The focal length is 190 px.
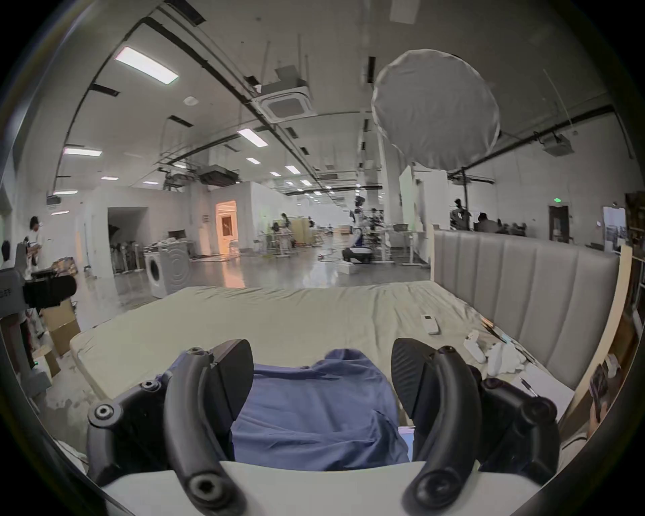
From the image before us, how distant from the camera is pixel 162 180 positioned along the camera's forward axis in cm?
560.3

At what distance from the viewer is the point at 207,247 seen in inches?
283.22

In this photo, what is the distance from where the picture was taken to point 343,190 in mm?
7830

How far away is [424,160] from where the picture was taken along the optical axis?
1124 millimetres

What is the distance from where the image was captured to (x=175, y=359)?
1.530 feet

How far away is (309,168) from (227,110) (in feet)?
14.42

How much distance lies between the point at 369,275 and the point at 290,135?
7123mm

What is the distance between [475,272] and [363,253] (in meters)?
3.49

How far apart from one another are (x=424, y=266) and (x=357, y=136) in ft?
21.44

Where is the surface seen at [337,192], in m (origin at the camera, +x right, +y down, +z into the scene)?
(0.617, -2.833, 7.885)

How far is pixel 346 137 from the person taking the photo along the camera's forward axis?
7.25 m

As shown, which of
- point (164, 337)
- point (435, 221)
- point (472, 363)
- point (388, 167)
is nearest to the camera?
point (472, 363)

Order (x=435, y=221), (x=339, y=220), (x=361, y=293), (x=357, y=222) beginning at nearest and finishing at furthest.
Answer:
(x=361, y=293), (x=435, y=221), (x=357, y=222), (x=339, y=220)

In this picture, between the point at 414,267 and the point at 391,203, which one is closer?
the point at 414,267

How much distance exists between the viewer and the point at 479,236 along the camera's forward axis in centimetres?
64.9

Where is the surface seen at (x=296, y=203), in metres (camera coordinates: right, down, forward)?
(-1.145, -2.370, 8.044)

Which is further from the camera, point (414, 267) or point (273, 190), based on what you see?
point (273, 190)

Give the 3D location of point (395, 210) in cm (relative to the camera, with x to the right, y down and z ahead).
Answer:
(232.8, -153.4, 573.5)

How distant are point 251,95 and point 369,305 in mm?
4744

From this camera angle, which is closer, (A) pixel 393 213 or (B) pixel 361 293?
(B) pixel 361 293

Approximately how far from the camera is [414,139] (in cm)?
104.0

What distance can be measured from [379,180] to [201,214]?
7699mm

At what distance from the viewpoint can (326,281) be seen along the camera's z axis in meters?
3.15
